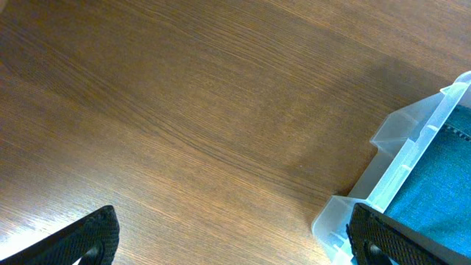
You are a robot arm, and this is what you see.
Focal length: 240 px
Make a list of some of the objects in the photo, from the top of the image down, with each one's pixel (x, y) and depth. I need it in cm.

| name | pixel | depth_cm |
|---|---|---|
| translucent plastic bin | [425, 129] | 24.6 |
| blue cloth | [434, 200] | 36.4 |

